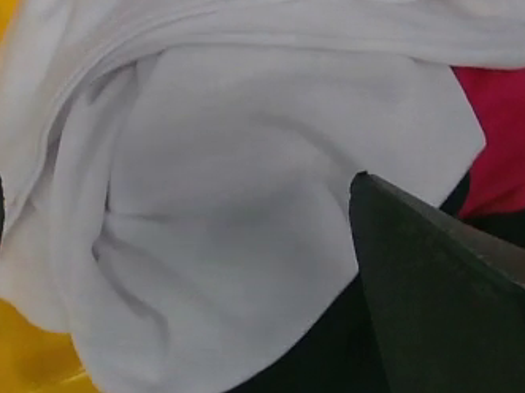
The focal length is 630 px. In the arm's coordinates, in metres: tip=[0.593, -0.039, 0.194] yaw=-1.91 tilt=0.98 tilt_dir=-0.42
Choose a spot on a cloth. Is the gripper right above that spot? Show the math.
Cloth: at (240, 26)
Spot straight below the gripper: (159, 185)
Gap right in the image ≈ 0.024 m
Gap up in the image ≈ 0.048 m
Image right, in the arm's axes = (cos(yaw), sin(yaw)) = (cos(-1.91), sin(-1.91)) = (-0.333, -0.943)
Image up, in the arm's axes = (-sin(yaw), cos(yaw)) = (0.943, -0.333)
Move = gap right × image right + gap up × image up = 0.024 × (-0.333, -0.943) + 0.048 × (0.943, -0.333) = (0.037, -0.039) m
Goal = tip + move = (0.593, -0.039) + (0.037, -0.039) = (0.630, -0.078) m
Distance to move = √(0.037² + (-0.039)²) = 0.054 m
Lined up (within 0.02 m)? 0.054 ≥ 0.02, so no
